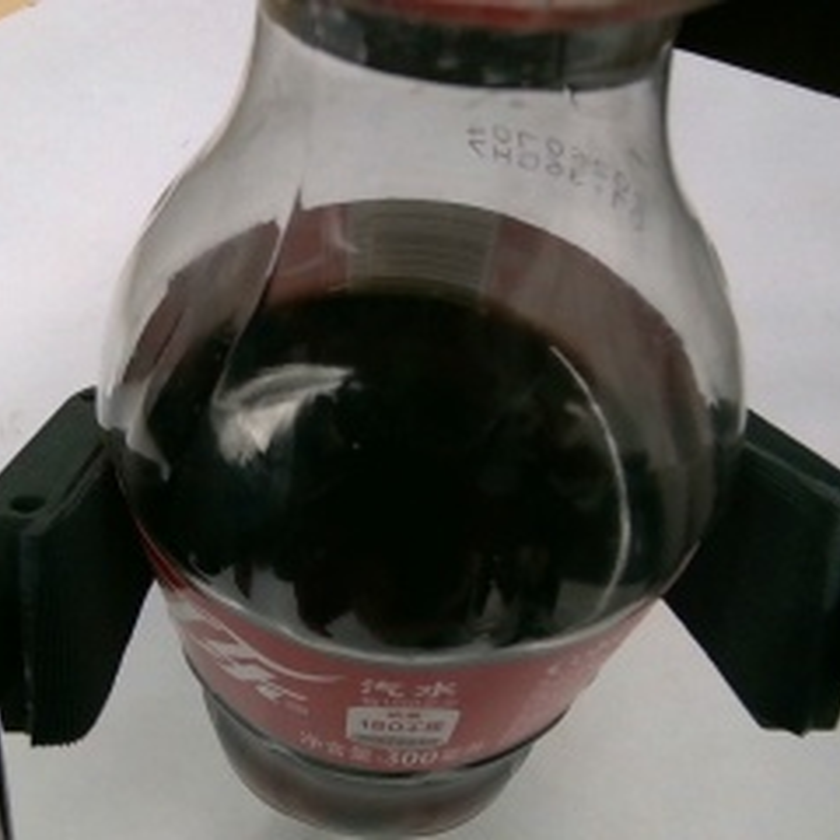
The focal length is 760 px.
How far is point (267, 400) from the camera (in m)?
0.07
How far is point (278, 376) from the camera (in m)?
0.06
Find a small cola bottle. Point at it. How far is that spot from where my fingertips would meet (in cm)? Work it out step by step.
Where the fingertips would meet: at (408, 463), depth: about 11.2 cm
Small cola bottle: at (418, 407), depth: about 6.3 cm
Ahead = object depth - fingertip depth = 6.3 - 11.2 = -4.9 cm
Right of the fingertips: about -0.4 cm
Down from the fingertips: about -0.8 cm
Straight-line distance = sqrt(ahead^2 + right^2 + down^2) = sqrt((-4.9)^2 + (-0.4)^2 + (-0.8)^2) = 5.0 cm
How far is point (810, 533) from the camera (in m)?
0.07
